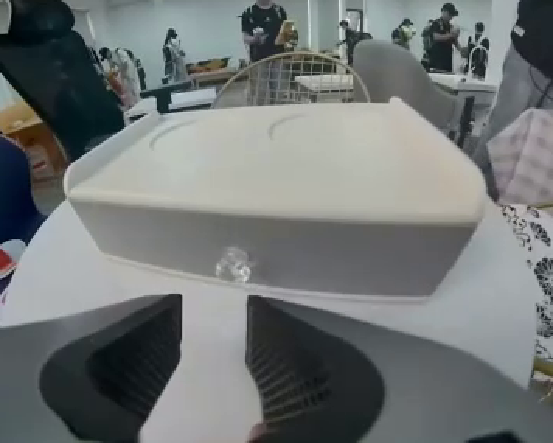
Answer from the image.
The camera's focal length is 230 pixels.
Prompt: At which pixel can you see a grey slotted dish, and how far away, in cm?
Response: grey slotted dish not visible

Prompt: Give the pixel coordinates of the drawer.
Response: (x=345, y=241)

